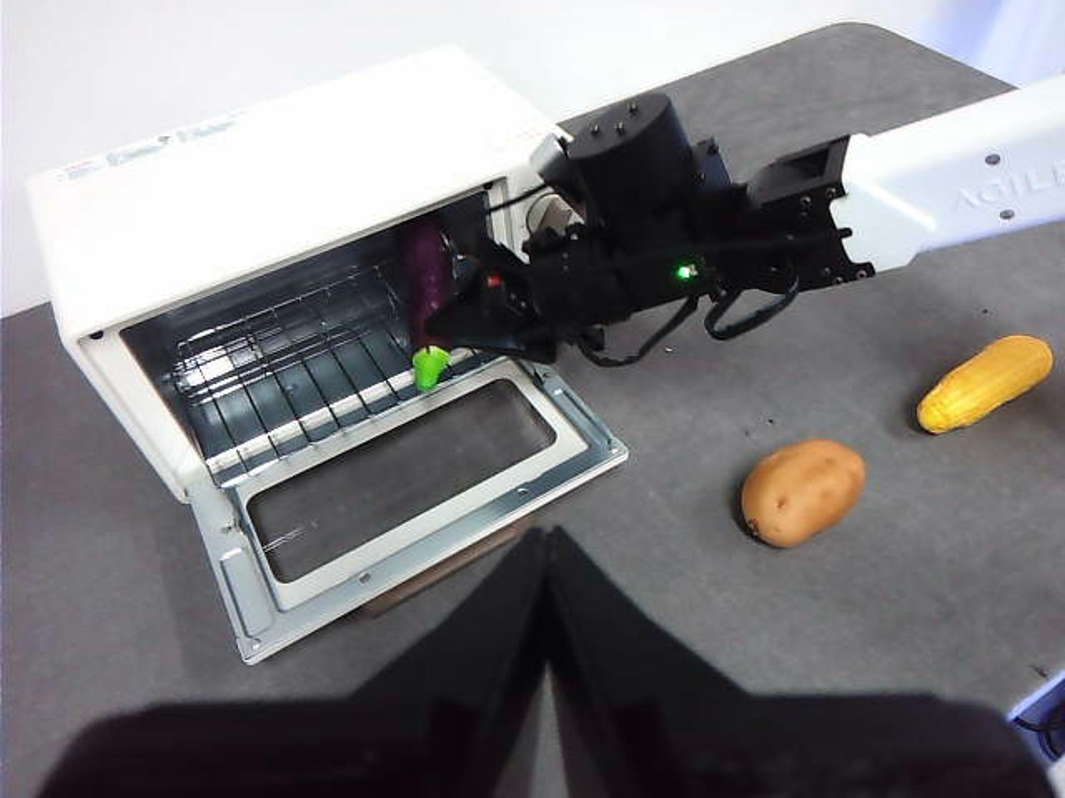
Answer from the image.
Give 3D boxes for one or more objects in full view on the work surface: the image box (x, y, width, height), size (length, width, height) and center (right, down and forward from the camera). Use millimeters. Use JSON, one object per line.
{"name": "brown potato", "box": [742, 439, 123, 108], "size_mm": [86, 55, 59], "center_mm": [189, 74, 533]}
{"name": "yellow corn cob", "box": [917, 334, 136, 100], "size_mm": [120, 40, 40], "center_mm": [355, -4, 597]}

